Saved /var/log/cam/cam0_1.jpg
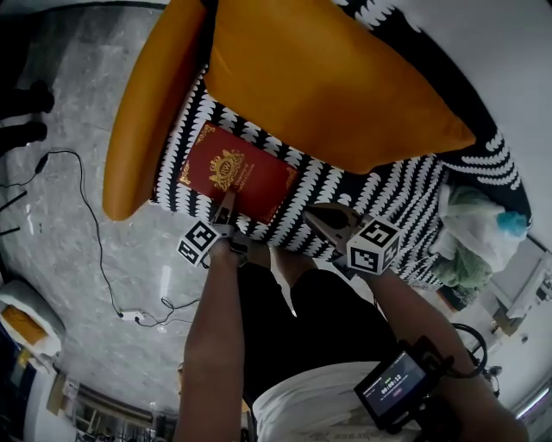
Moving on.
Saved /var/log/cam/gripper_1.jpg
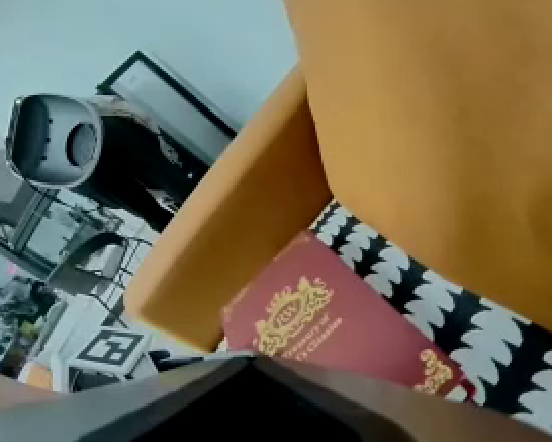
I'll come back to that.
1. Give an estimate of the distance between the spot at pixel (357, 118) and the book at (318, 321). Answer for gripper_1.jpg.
198 millimetres
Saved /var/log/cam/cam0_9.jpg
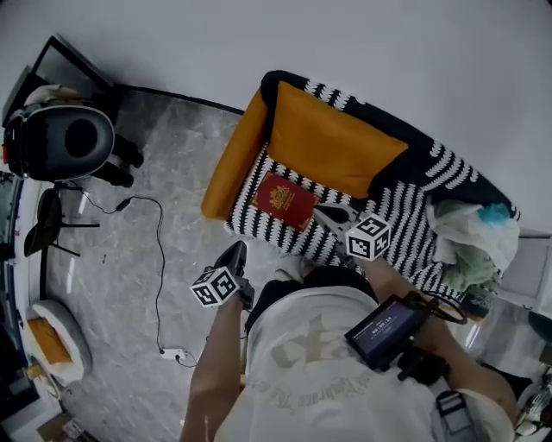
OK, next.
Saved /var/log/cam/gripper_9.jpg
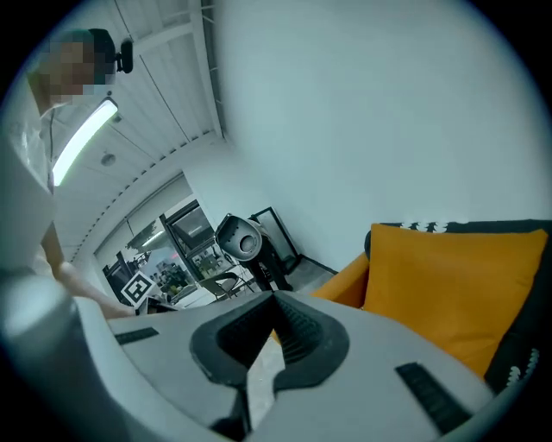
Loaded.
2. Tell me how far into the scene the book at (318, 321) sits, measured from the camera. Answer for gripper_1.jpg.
293 millimetres
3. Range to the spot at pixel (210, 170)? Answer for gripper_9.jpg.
2026 millimetres
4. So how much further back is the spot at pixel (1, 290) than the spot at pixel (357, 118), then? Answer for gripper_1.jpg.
1847 millimetres
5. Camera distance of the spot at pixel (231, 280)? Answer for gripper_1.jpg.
494 millimetres
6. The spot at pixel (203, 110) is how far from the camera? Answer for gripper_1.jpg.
1801 millimetres
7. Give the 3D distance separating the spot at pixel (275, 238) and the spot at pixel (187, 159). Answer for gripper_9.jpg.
2092 millimetres
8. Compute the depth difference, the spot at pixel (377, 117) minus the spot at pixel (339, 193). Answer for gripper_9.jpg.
-379 millimetres
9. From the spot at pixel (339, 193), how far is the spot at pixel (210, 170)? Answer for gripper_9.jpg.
2147 millimetres
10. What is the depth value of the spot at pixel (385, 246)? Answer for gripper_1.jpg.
343 millimetres
